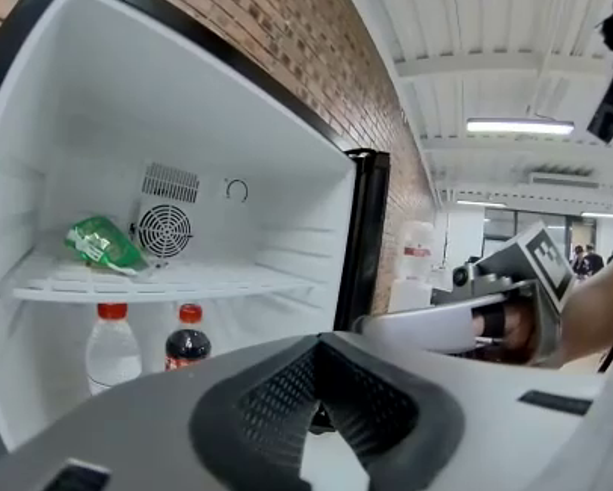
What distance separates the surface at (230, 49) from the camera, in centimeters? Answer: Around 14.2 centimeters
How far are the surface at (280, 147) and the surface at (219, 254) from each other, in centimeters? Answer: Around 22.4 centimeters
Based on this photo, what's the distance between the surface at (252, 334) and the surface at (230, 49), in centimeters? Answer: Around 43.8 centimeters
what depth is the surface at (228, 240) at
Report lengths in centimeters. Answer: Around 41.4 centimeters
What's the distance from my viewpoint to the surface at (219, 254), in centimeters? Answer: Around 40.2 centimeters
